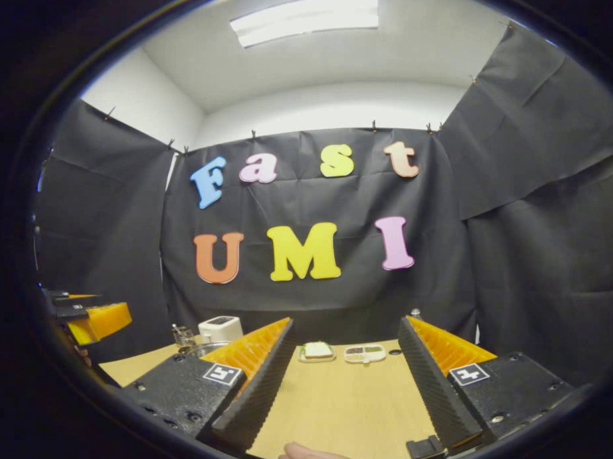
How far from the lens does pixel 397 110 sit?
6.538 ft

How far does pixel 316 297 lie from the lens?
3.305 feet

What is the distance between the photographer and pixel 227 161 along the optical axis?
1.329 m

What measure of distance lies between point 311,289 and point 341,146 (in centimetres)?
99.4

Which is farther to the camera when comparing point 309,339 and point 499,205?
point 309,339

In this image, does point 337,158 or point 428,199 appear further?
point 337,158

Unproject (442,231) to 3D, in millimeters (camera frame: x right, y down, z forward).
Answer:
(718, 4, 969)

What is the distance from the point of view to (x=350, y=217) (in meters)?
1.108

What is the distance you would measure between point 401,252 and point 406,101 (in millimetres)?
2390

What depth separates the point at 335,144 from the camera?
4.209ft

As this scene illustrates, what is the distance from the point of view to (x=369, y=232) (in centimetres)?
107.5

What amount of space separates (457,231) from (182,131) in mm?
3242

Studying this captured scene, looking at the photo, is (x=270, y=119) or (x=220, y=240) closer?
(x=220, y=240)

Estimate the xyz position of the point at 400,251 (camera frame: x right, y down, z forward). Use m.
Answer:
(0.474, 0.127, 0.998)

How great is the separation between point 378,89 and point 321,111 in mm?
974

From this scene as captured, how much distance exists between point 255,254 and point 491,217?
3.945ft

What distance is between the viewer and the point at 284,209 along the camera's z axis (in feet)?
3.854

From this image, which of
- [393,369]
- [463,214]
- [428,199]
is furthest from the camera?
[428,199]

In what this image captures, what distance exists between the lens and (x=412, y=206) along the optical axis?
104.7 centimetres

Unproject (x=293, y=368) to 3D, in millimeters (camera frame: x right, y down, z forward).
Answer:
(-74, 569, 626)

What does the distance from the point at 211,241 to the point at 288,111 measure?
202.6 centimetres

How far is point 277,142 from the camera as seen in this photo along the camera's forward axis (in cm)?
134.9

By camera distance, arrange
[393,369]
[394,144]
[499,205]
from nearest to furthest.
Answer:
[393,369], [499,205], [394,144]
